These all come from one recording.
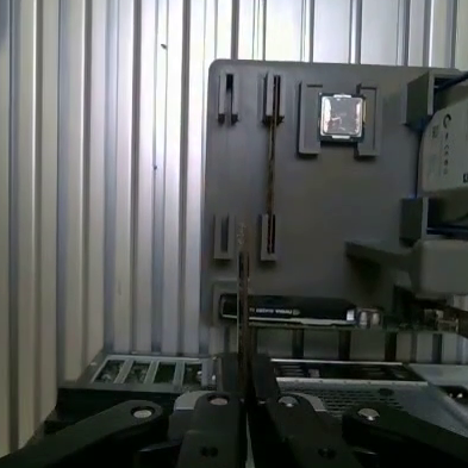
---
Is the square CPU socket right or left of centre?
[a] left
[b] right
b
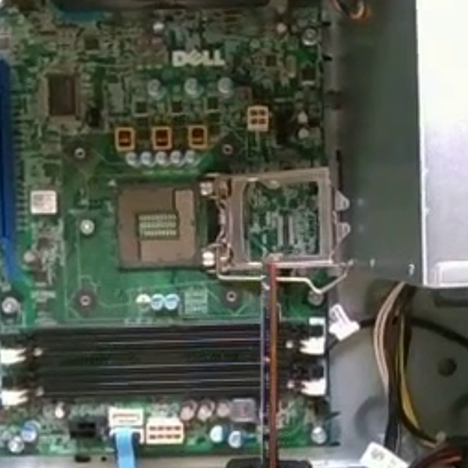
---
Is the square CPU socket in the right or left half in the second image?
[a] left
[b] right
a
